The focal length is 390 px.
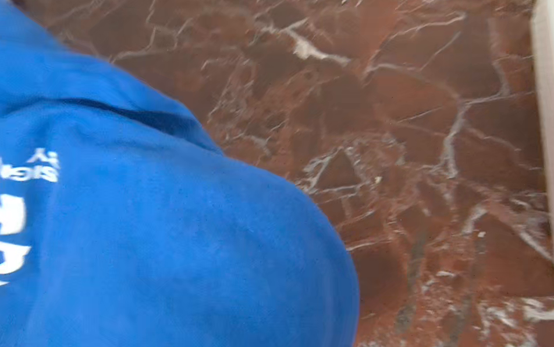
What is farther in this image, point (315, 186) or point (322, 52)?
point (322, 52)

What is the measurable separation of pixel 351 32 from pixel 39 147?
0.37 meters

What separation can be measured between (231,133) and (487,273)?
274mm

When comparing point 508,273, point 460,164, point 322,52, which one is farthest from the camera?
point 322,52

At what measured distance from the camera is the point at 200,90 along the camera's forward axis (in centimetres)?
44.1

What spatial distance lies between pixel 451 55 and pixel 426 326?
0.882ft

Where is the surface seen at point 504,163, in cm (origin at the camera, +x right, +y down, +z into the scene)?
(22.2, -0.9, 37.4)

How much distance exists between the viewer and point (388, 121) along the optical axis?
40.3 cm

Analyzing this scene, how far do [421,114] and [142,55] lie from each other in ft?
1.06

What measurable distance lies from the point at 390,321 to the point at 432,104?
209 millimetres

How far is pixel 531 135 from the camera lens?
0.38m

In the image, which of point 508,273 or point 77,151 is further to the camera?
point 508,273

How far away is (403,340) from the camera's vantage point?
0.33 metres

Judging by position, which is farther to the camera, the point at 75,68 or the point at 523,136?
the point at 523,136

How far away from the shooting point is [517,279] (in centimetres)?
33.6

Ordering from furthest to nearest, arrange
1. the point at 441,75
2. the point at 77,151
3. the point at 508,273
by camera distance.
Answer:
1. the point at 441,75
2. the point at 508,273
3. the point at 77,151

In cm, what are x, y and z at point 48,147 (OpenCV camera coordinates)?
(-8.5, -0.9, 15.0)

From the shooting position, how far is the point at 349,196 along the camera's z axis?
1.242ft

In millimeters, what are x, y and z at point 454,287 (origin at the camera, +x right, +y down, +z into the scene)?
(156, 93, 340)

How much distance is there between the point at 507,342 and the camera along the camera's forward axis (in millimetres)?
320

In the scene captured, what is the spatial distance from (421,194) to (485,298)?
0.10 meters

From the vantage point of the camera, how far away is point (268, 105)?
424mm

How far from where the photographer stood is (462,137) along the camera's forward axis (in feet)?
1.27
